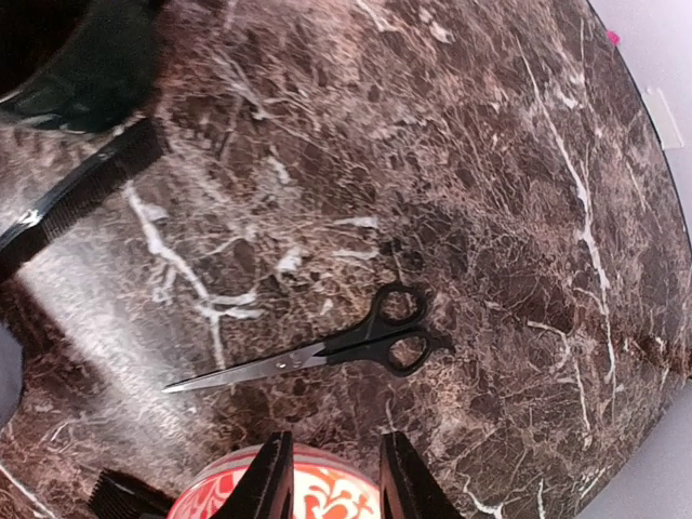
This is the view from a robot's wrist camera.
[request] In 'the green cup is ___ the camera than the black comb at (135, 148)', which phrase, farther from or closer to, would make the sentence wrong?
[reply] farther from
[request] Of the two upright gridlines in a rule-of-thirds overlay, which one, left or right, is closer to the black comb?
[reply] left
